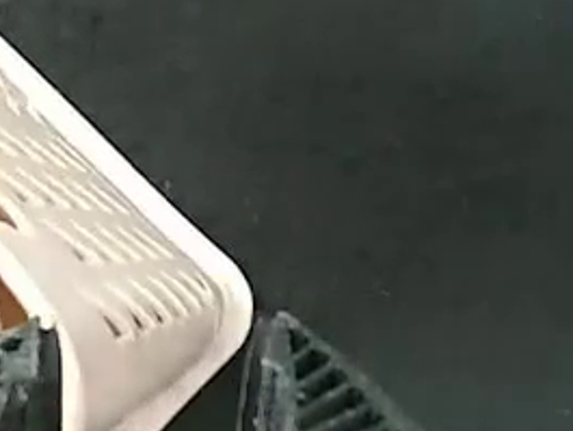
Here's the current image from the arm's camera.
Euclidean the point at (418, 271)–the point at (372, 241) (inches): 0.6
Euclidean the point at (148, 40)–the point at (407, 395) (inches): 5.1
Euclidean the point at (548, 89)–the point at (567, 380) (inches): 3.1
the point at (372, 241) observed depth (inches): 11.4
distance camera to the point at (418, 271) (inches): 11.3
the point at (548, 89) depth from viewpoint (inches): 11.3
